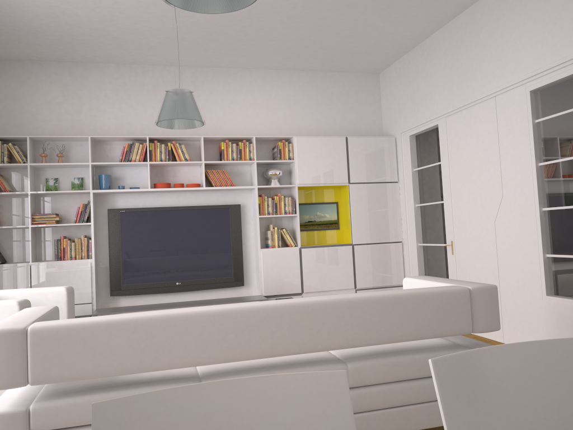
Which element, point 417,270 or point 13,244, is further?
point 417,270

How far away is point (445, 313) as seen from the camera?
2.71 meters

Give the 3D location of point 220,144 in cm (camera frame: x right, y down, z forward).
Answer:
(-85, -78, 644)

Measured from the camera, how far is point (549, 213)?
4.37 metres

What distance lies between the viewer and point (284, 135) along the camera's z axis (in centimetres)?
694

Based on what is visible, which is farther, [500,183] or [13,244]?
[13,244]

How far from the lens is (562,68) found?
13.5ft

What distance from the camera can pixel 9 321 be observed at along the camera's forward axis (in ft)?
7.70

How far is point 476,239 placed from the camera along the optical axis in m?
5.31

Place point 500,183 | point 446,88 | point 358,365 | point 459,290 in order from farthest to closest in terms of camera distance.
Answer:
point 446,88 → point 500,183 → point 459,290 → point 358,365

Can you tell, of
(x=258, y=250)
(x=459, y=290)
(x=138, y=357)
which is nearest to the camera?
(x=138, y=357)

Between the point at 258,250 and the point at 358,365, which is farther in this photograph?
the point at 258,250

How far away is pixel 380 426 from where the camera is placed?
258cm

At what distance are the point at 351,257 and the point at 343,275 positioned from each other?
10.2 inches

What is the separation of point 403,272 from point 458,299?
4180 mm

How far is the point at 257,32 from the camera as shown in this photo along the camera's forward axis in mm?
5644

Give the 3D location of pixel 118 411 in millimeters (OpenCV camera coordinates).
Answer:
(-296, 363, 873)

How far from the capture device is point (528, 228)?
4.56m

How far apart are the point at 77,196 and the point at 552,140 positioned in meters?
5.23

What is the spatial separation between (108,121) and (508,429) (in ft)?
20.2

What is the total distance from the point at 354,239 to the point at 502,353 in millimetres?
5596

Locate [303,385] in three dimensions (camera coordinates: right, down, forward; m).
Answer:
(0.03, 0.35, 0.97)

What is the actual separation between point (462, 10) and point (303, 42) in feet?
5.98
